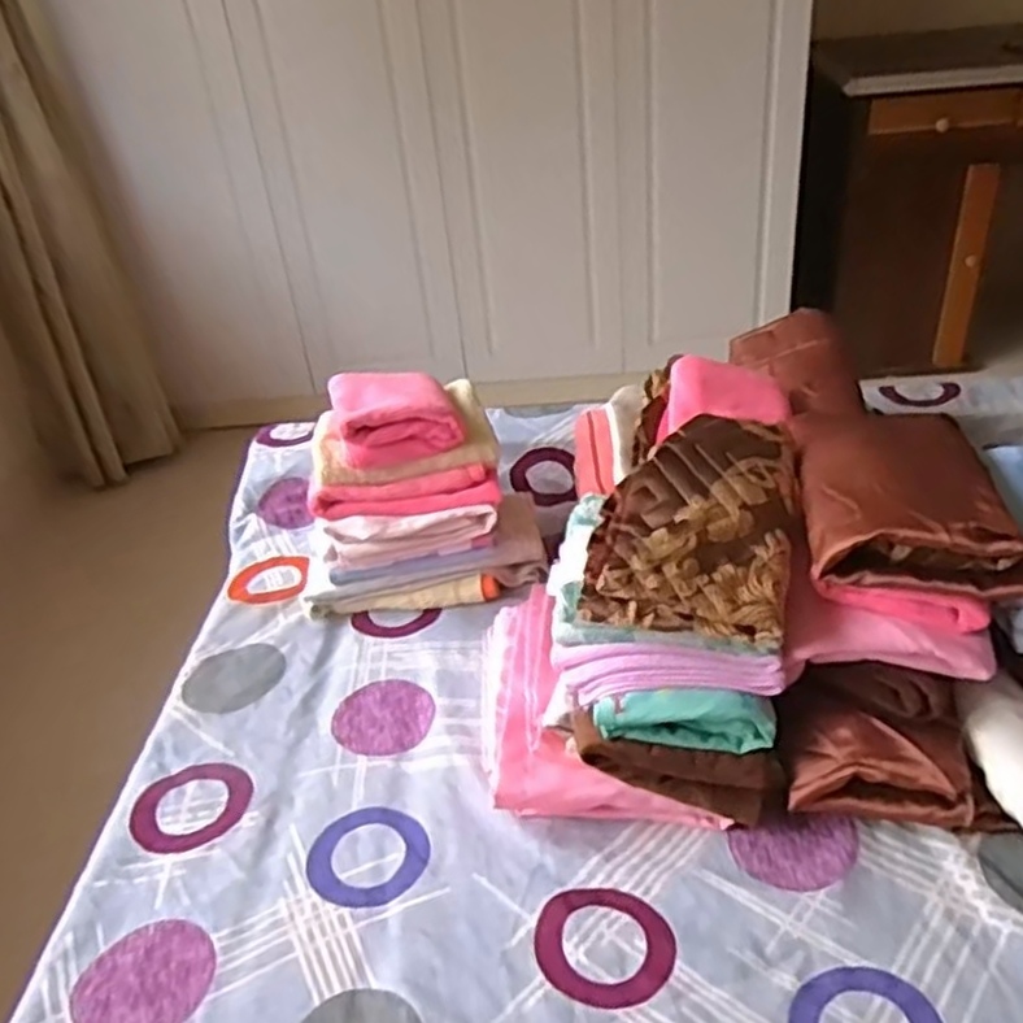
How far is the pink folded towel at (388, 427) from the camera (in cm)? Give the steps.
Opposite edges: (332, 423), (462, 423)
Real size ≈ 13.2 cm
Size in the image = 462 − 332 = 130 px
Focal length ≈ 920 px
Distance = focal length × real size / size in the image = 920 × 13.2 / 130 = 93.4 cm
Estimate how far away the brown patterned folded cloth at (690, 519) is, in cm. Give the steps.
Opposite edges: (710, 415), (678, 633)
Real size ≈ 17.4 cm
Size in the image = √((710 − 678)² + (633 − 415)²) = 220 px
Distance = focal length × real size / size in the image = 920 × 17.4 / 220 = 72.8 cm
